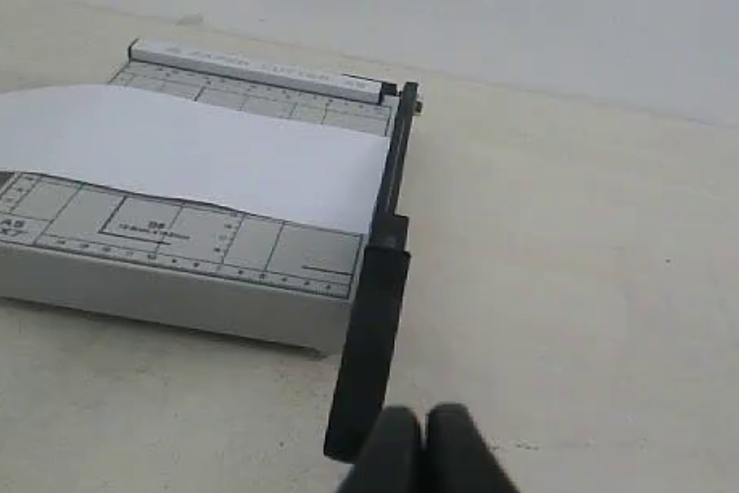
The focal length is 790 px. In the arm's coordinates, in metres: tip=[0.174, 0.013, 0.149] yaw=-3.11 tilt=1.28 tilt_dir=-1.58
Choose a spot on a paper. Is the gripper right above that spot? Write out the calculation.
Paper: at (116, 137)
Spot straight below the gripper: below the image
Offset right in the image ~ -0.147 m
Offset up in the image ~ 0.308 m
Image right, in the arm's axes = (cos(yaw), sin(yaw)) = (cos(-3.11), sin(-3.11)) = (-1.000, -0.032)
Image up, in the arm's axes = (-sin(yaw), cos(yaw)) = (0.032, -1.000)
Move = offset right * image right + offset up * image up = -0.147 * (-1.000, -0.032) + 0.308 * (0.032, -1.000) = (0.157, -0.303) m
Target = tip + move = (0.174, 0.013) + (0.157, -0.303) = (0.331, -0.290) m
Length of the move = sqrt(0.157**2 + (-0.303)**2) = 0.341 m
Lined up (within 0.02 m)? 0.341 >= 0.02, so no
